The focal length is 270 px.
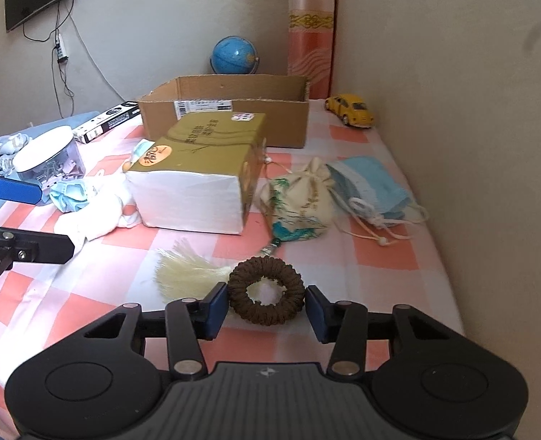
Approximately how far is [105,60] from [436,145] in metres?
1.61

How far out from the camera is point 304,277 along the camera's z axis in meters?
0.19

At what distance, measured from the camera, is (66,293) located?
6.55 inches

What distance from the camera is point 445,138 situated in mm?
209

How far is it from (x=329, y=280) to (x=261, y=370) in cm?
13.6

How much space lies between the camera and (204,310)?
0.10 metres

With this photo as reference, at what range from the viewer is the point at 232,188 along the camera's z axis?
18.8 cm

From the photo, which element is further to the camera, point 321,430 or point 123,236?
point 123,236

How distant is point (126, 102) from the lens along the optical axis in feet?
1.58

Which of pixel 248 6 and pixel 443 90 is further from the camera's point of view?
pixel 248 6

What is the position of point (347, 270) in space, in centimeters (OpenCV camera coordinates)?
(5.7, 3.7, 19.1)

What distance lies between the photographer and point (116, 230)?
22.4cm

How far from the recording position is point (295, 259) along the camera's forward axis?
200 mm

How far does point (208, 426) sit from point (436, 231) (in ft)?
0.83

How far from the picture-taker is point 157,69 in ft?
3.81

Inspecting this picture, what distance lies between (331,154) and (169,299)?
25.6 cm

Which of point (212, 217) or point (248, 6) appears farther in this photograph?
point (248, 6)

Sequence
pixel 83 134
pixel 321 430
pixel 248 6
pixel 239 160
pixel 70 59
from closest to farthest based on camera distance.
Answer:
pixel 321 430 → pixel 239 160 → pixel 83 134 → pixel 248 6 → pixel 70 59

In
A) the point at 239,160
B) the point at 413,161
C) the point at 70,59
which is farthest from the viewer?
the point at 70,59

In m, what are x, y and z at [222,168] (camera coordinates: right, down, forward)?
(-0.034, -0.037, 0.186)

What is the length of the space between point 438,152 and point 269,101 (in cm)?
19.6

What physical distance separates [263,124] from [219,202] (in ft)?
0.37

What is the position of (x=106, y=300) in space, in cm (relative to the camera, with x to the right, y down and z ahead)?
(-12.3, 5.9, 16.7)
